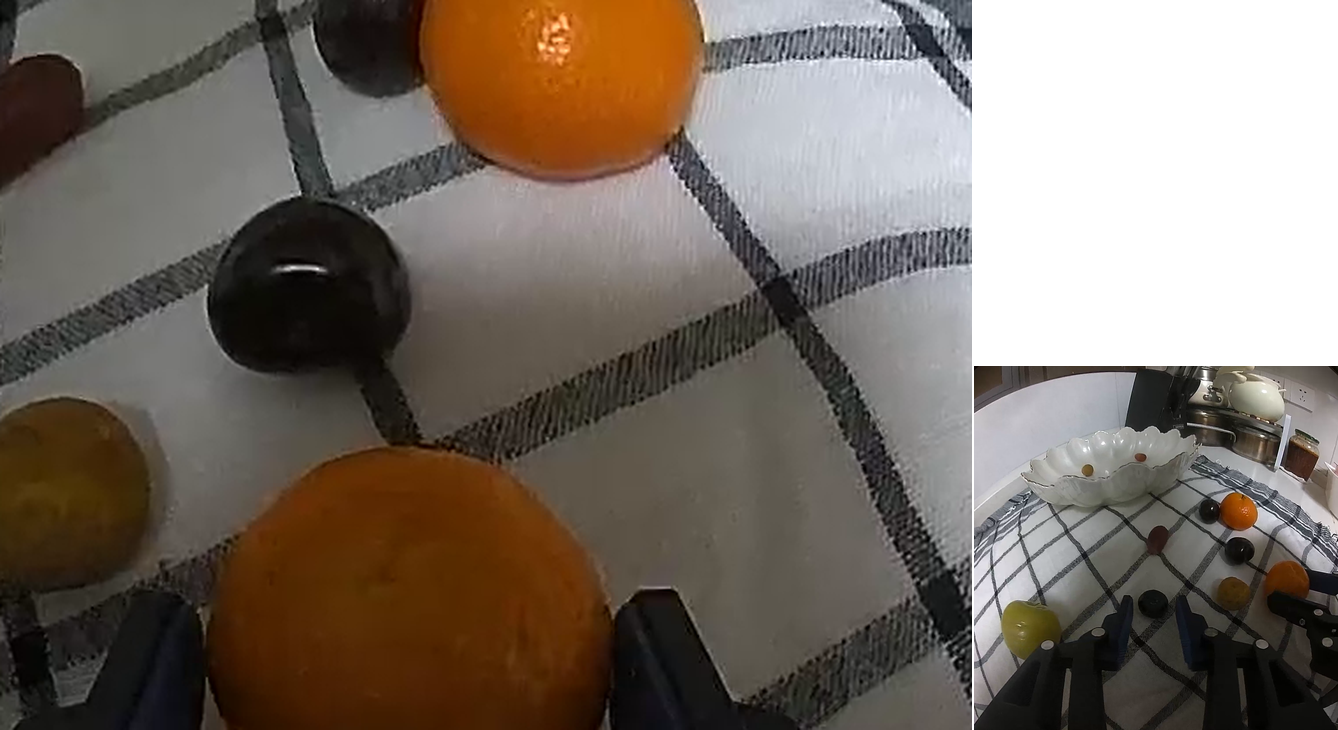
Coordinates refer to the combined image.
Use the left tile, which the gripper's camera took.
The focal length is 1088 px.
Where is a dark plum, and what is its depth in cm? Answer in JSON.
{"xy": [374, 13], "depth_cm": 18.5}
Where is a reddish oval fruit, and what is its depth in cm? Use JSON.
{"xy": [17, 122], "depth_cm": 19.2}
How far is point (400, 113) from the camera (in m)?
0.194
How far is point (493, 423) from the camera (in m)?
0.154
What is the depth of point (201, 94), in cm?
20.5
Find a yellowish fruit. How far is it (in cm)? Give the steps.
Position in the image: (56, 493)
Edges: (54, 398), (75, 589)
Apparent span = √((75 - 54)² + (589 - 398)²) = 192 px
True span ≈ 2.6 cm
Depth = focal length × true span / apparent span = 1088 × 2.6 / 192 = 14.7 cm
